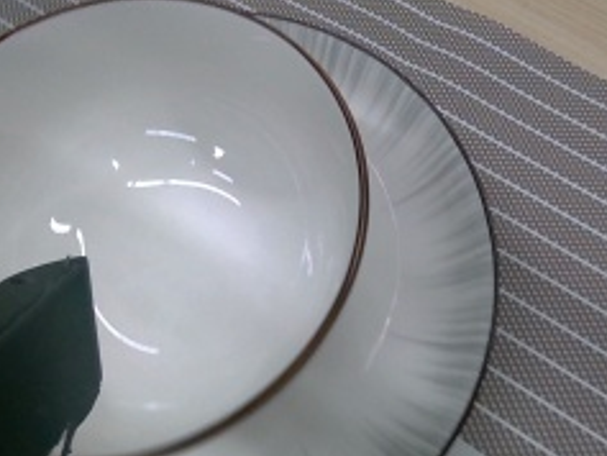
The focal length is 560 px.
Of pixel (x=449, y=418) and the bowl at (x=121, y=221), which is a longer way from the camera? Between pixel (x=449, y=418) and the bowl at (x=121, y=221), the greater distance from the camera belongs to the bowl at (x=121, y=221).
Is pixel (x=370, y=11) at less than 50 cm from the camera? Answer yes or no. yes
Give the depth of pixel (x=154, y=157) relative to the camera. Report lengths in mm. The camera is separated from pixel (x=154, y=157) by 208 mm.
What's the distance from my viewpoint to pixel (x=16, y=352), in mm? Seen from the camera, pixel (x=16, y=352) lies at a depth of 66 mm.
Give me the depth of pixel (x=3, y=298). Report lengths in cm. Pixel (x=3, y=298) lies at roughly 7.1 cm from the camera.
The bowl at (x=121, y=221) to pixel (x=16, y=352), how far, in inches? The real-world distance between the bowl at (x=121, y=221) and pixel (x=16, y=352) is approximately 5.5 in.
